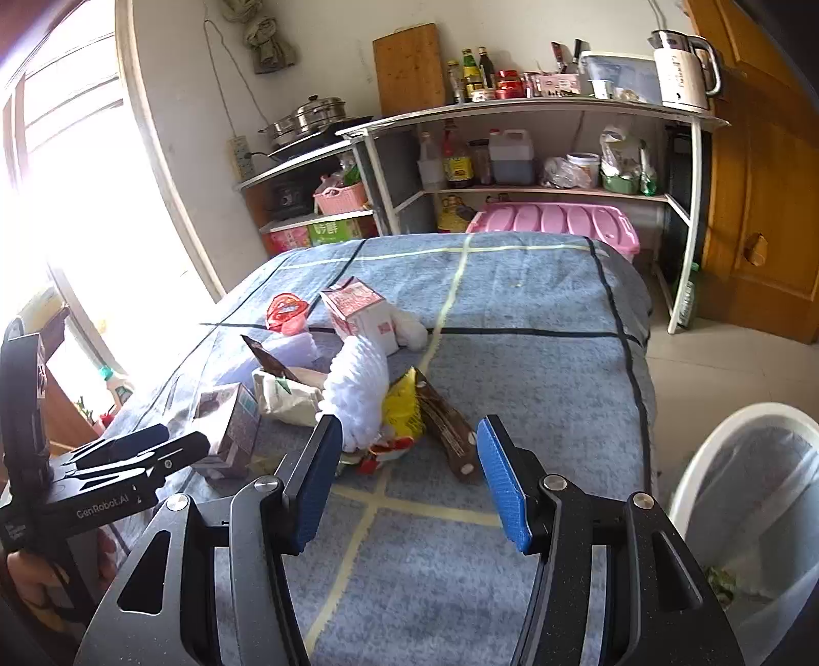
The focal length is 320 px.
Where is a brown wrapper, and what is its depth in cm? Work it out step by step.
Position in the image: (445, 421)
Edge pixels: (430, 434), (461, 415)
Size in the image = sqrt((461 - 430)^2 + (434 - 415)^2) = 36 px
True size: about 2.3 cm
Distance = focal length * true size / size in the image = 320 * 2.3 / 36 = 20.4 cm
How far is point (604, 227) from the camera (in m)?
0.777
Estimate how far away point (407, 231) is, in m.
1.205
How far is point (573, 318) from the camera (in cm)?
24.3
